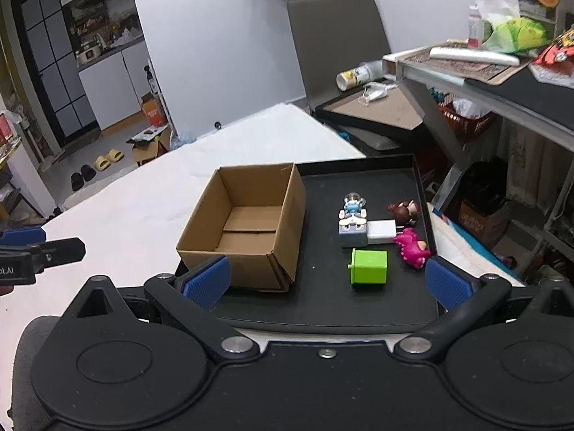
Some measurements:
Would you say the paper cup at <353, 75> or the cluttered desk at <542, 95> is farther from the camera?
paper cup
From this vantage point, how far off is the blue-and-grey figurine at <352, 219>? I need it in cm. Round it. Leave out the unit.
47
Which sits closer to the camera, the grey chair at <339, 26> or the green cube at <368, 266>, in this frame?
green cube
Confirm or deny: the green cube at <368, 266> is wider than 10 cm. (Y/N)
N
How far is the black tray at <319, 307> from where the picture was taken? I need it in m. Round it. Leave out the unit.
0.41
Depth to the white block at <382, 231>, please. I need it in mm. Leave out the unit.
467
